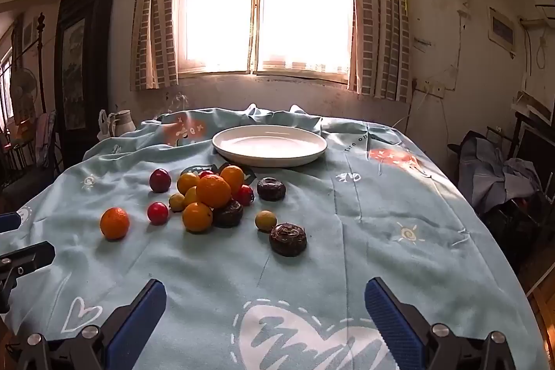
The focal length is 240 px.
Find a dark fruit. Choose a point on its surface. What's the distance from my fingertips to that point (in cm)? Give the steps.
Where the fingertips would meet: at (268, 278), depth ≈ 12.9 cm
Dark fruit: at (288, 239), depth ≈ 26.6 cm
Forward = object depth - fingertip depth = 26.6 - 12.9 = 13.7 cm
Right of the fingertips ≈ 2.3 cm
Down from the fingertips ≈ -0.6 cm
Distance = √(forward² + right² + down²) = √(13.7² + 2.3² + (-0.6)²) = 13.9 cm
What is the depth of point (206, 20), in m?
1.080
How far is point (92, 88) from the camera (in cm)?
114.6
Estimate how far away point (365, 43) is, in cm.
81.9
